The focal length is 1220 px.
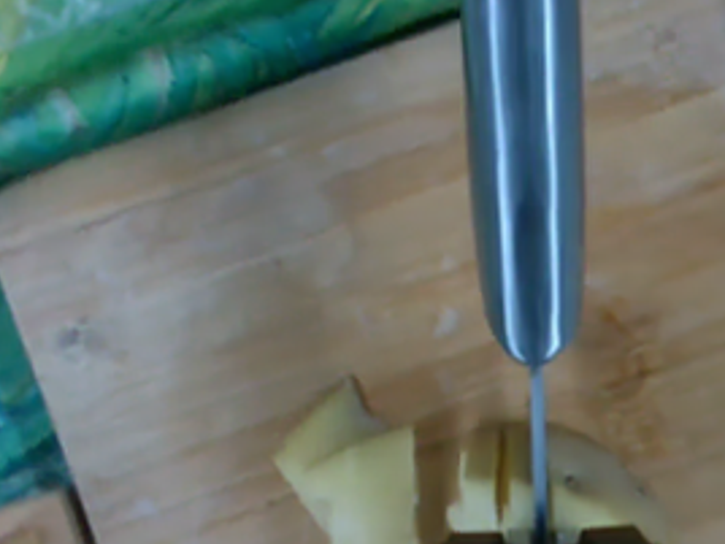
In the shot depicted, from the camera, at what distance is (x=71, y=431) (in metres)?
0.281

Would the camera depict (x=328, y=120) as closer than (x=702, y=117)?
No

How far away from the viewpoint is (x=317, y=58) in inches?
10.10

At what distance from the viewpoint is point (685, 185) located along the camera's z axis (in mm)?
243

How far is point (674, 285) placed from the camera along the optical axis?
245 mm

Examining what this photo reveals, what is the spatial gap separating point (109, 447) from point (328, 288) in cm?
6.8

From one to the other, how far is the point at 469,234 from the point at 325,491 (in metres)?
0.072

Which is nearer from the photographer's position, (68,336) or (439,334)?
(439,334)

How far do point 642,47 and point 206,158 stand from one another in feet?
0.379

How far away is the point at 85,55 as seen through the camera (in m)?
0.285

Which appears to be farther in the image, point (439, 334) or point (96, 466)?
point (96, 466)

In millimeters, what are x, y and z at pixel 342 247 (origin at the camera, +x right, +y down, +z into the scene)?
(-5, -6, 263)

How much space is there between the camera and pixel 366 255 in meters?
0.262

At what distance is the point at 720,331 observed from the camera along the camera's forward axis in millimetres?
243

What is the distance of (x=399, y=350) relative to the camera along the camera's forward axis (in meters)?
0.261

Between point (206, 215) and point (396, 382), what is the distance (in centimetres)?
6.4

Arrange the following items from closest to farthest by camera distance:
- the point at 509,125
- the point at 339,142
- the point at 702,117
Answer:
the point at 509,125 → the point at 702,117 → the point at 339,142

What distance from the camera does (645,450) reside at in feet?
0.820

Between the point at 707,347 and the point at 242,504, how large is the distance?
12.7 cm

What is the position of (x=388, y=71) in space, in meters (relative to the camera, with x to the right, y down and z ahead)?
(0.006, -0.051, 0.258)

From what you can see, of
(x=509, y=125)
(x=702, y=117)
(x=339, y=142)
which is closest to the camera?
(x=509, y=125)

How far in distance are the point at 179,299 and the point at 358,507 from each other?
0.230ft

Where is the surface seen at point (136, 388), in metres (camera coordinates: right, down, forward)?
(-0.055, 0.029, 0.277)
